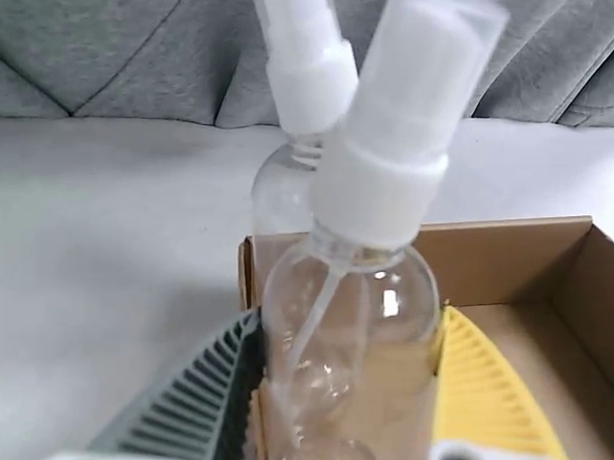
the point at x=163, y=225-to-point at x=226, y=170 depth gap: 4 cm.
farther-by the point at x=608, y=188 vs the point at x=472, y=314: 10 cm.
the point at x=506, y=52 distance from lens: 28 cm.
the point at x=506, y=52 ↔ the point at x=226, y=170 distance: 19 cm.
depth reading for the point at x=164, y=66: 25 cm.
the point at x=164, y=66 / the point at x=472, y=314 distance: 21 cm.
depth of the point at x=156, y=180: 27 cm.
